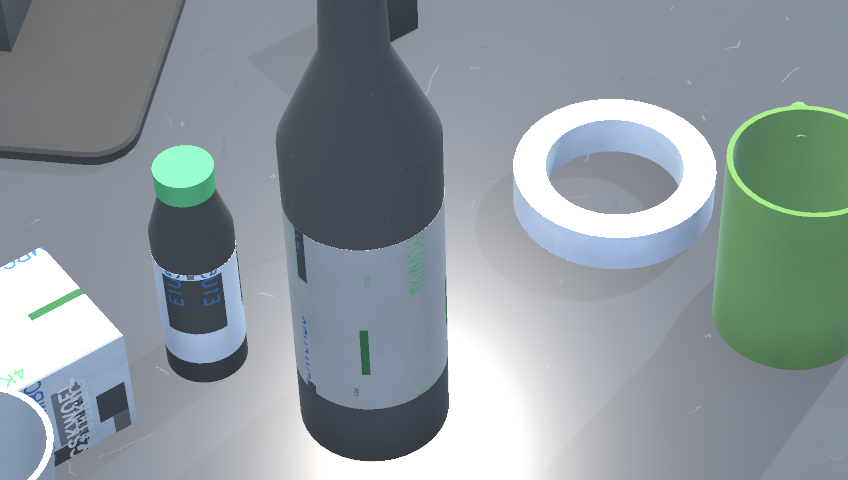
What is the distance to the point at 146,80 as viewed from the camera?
1.334 metres

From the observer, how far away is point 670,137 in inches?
49.94

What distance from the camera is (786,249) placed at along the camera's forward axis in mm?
1118

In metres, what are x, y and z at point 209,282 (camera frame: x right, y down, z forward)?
(-0.106, 0.021, 1.130)

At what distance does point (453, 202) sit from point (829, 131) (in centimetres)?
22.2

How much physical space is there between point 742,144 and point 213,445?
1.005ft

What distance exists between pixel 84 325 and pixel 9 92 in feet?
0.839

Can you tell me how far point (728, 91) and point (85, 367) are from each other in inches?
17.01

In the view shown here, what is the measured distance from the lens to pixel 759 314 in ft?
3.794

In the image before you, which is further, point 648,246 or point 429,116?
point 648,246

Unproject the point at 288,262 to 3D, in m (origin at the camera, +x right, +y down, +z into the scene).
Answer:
(-0.064, 0.011, 1.077)

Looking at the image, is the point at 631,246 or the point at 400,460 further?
the point at 631,246

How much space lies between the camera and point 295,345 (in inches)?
44.11

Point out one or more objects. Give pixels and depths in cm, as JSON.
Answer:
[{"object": "mug", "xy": [782, 249], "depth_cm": 111.8}, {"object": "bottle", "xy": [196, 268], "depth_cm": 112.1}]

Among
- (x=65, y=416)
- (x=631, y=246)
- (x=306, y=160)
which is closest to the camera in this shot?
(x=306, y=160)

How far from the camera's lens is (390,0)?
1345mm

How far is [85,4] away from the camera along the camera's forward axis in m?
1.385

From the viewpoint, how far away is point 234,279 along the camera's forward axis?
1.145m
